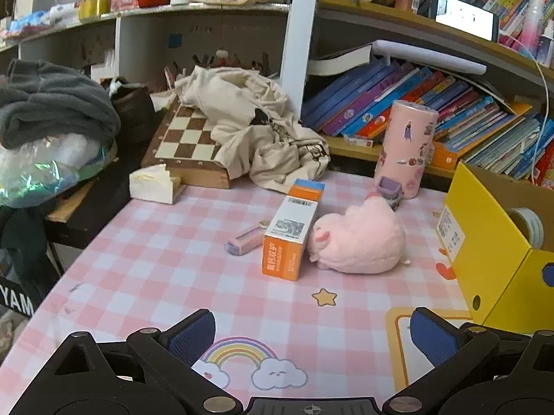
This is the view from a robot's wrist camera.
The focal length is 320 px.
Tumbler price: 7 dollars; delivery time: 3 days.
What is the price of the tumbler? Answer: The tumbler costs 7 dollars.
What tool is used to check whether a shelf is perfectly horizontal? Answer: A spirit level
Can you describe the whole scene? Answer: A table with a pink and white checked cover holds a plush toy, an orange and white box, a tumbler and a yellow box. Behind it are a chessboard with a light cloth draped over it and shelves full of books. Black gripper parts show along the bottom edge.
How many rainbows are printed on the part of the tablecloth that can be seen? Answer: One
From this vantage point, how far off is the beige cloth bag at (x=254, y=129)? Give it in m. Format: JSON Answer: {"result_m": 0.461}
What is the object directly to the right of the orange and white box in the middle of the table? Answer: A pink plush toy
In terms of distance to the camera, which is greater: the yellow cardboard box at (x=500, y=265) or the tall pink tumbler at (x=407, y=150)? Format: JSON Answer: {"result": "tall pink tumbler"}
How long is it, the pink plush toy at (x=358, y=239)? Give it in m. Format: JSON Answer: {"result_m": 0.102}
